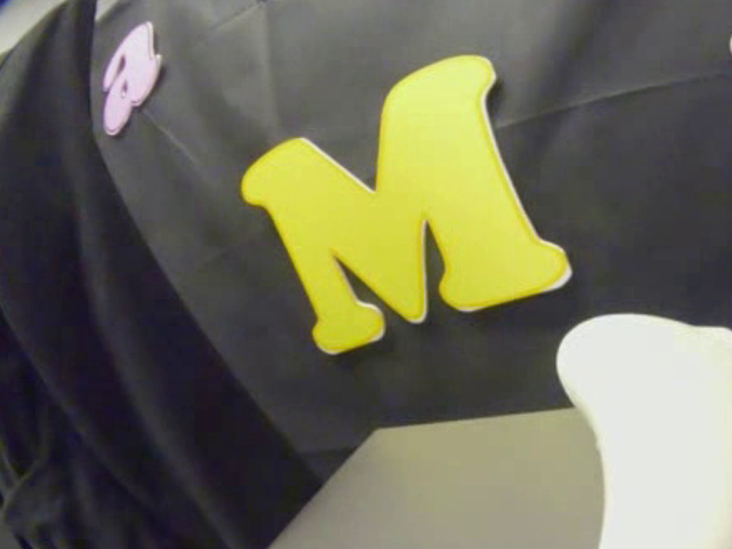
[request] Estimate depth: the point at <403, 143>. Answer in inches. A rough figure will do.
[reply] approx. 27 inches
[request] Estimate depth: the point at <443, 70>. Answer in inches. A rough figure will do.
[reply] approx. 25 inches
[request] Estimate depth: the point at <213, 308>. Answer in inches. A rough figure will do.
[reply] approx. 40 inches
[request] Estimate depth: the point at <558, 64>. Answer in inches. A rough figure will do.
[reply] approx. 21 inches
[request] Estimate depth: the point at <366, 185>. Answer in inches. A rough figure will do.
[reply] approx. 29 inches
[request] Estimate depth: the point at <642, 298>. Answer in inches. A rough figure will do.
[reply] approx. 23 inches
